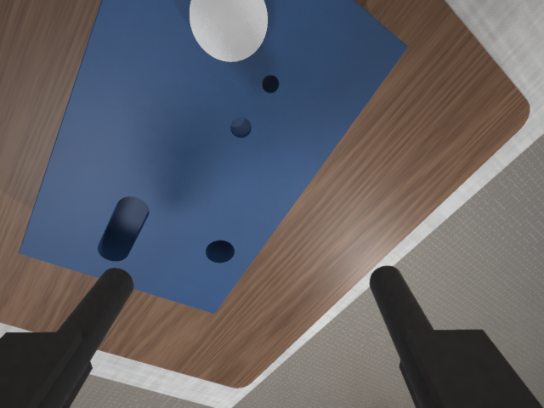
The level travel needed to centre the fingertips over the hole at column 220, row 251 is 25 mm.
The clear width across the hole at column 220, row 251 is 16 mm.
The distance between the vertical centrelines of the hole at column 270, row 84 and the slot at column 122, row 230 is 101 mm.
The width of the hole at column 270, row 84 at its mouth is 7 mm.
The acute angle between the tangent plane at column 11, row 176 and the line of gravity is 90°.
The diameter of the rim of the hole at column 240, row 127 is 9 mm.
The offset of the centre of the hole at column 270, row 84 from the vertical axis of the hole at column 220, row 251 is 91 mm.
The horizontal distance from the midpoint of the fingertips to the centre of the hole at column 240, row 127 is 47 mm.
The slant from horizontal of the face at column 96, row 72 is 0°.
